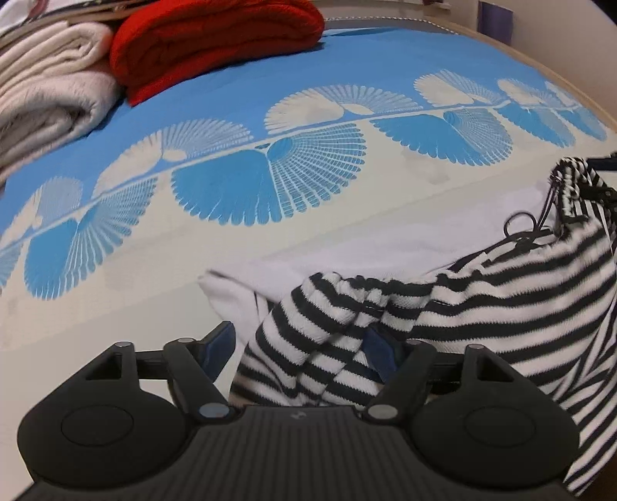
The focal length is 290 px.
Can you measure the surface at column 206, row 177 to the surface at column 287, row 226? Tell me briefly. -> About 145 millimeters, straight-line.
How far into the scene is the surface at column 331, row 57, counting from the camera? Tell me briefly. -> Roughly 606 millimeters from the viewpoint.
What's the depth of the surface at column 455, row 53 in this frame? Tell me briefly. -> About 652 millimeters from the camera.
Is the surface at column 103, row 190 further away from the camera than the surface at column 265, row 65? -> no
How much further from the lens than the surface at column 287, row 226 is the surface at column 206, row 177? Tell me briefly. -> By about 61 millimeters.
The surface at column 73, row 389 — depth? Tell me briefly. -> Around 53 millimeters.
